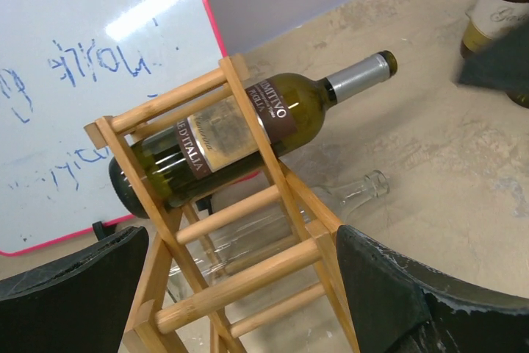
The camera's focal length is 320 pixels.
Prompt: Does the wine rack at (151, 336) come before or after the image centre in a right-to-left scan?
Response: after

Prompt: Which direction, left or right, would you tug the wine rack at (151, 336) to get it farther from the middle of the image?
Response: left

